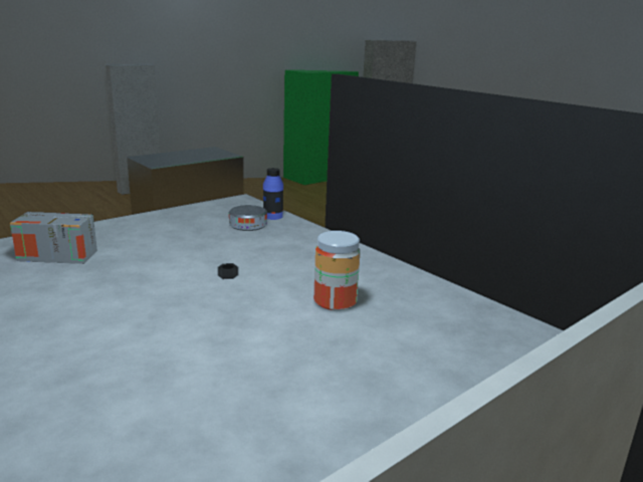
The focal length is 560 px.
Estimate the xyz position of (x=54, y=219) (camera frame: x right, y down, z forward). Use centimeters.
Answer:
(-48.6, -3.9, 101.6)

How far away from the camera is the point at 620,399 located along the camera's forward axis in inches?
28.10

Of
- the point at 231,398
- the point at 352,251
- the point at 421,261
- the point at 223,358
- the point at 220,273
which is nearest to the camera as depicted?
the point at 231,398

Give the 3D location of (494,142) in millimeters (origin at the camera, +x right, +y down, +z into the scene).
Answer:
(376, -215, 1210)

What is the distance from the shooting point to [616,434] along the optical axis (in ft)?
2.47

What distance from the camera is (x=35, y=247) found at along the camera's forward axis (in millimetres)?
1008

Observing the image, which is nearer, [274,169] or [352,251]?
[352,251]

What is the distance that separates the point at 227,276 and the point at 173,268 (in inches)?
4.39

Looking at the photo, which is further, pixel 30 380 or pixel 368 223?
pixel 368 223

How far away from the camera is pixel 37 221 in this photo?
1.00m

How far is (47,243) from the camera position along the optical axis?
1.00 meters

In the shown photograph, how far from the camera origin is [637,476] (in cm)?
112.0

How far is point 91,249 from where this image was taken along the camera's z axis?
105.0 centimetres

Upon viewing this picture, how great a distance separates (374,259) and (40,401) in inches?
24.97

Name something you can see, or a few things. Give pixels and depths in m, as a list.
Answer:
- bottle (273,194): 1.268 m
- nut (227,271): 0.977 m
- box (53,237): 1.001 m
- can (247,218): 1.200 m

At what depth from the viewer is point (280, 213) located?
1295 millimetres

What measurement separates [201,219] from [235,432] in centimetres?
73.0

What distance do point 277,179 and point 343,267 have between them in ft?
1.53
